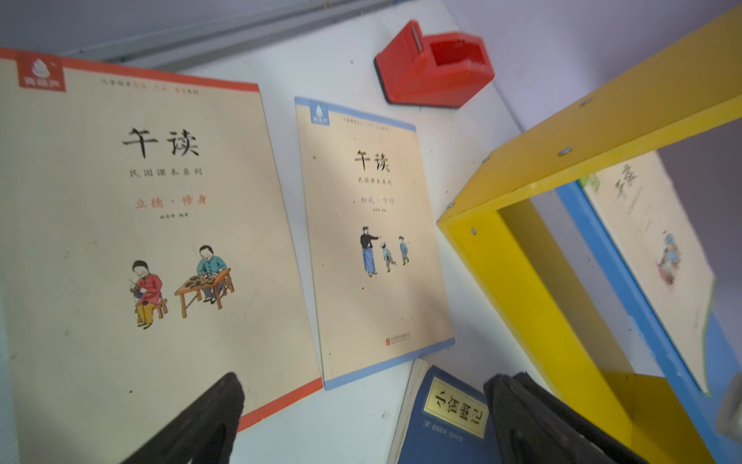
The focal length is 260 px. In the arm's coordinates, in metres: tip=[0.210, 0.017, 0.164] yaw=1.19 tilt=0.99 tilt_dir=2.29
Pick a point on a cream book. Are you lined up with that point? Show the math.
Cream book: pixel (380, 290)
Where the gripper would land if lowered straight down: (267, 363)
Error right in the picture ≈ 0.102 m
Error up in the picture ≈ 0.060 m
Picture right, in the arm's axes = (cos(yaw), sin(yaw)) = (cos(1.19), sin(1.19)) = (0.372, 0.928)
Picture up, in the arm's axes = (-sin(yaw), cos(yaw)) = (-0.928, 0.372)
Move = error right · picture right + error up · picture up = 0.102 · (0.372, 0.928) + 0.060 · (-0.928, 0.372) = (-0.018, 0.117) m
New position = tip + move = (0.210, 0.017) + (-0.018, 0.117) = (0.192, 0.134) m
Length of the move = √((-0.018)² + 0.117²) = 0.118 m
Lined up (within 0.02 m)? 0.118 ≥ 0.02, so no
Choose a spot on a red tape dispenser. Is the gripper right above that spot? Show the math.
Red tape dispenser: pixel (431, 70)
Where the gripper would land if lowered straight down: (267, 363)
Error right in the picture ≈ 0.124 m
Error up in the picture ≈ 0.292 m
Picture right, in the arm's axes = (cos(yaw), sin(yaw)) = (cos(1.19), sin(1.19)) = (0.372, 0.928)
Picture up, in the arm's axes = (-sin(yaw), cos(yaw)) = (-0.928, 0.372)
Move = error right · picture right + error up · picture up = 0.124 · (0.372, 0.928) + 0.292 · (-0.928, 0.372) = (-0.225, 0.224) m
New position = tip + move = (0.210, 0.017) + (-0.225, 0.224) = (-0.015, 0.241) m
Length of the move = √((-0.225)² + 0.224²) = 0.317 m
Lined up (within 0.02 m)? 0.317 ≥ 0.02, so no
